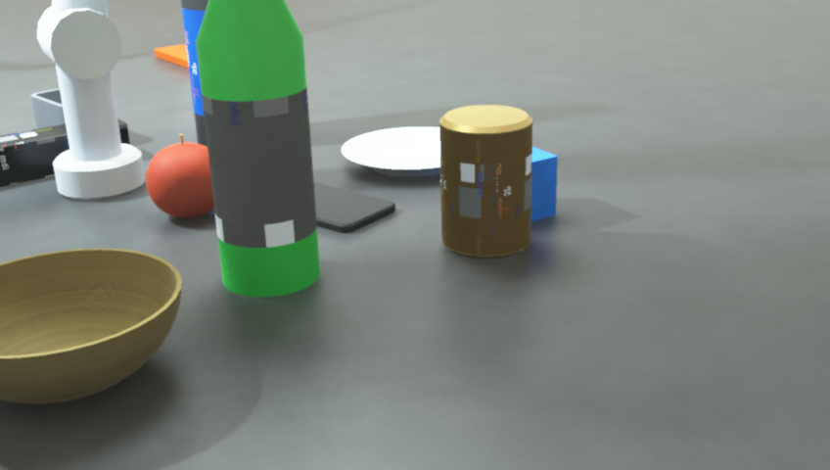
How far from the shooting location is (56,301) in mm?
676

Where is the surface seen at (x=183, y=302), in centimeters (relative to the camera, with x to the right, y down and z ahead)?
(-17.3, 5.0, 72.5)

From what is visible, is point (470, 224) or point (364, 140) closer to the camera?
point (470, 224)

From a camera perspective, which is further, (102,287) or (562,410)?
(102,287)

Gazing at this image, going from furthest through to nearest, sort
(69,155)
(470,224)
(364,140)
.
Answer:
(364,140) > (69,155) > (470,224)

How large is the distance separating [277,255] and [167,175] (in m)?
0.19

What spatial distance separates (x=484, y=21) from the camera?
1814 millimetres

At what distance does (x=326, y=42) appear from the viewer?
1.66 metres

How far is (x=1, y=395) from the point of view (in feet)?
1.84

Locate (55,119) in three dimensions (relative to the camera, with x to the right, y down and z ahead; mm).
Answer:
(-402, -129, 1086)

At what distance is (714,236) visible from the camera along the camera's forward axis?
0.81m

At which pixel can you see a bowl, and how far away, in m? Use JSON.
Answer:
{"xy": [78, 314], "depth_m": 0.675}

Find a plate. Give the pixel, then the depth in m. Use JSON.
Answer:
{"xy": [397, 151], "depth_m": 1.050}

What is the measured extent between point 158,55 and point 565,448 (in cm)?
121.9

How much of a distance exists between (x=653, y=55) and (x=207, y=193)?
0.86 meters

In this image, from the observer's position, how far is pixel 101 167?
3.053 ft

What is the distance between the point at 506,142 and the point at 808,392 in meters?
0.28

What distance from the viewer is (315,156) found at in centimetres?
105.6

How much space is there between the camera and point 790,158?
39.41 inches
